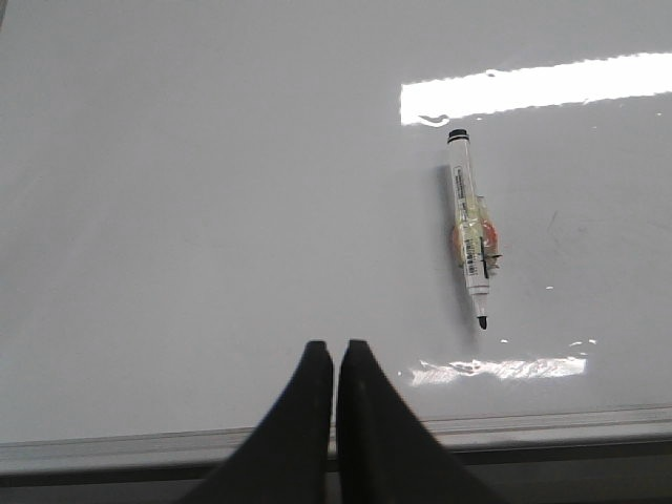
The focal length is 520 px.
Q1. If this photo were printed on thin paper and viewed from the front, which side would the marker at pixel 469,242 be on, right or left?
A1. right

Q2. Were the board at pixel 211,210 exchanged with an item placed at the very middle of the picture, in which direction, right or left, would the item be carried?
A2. left

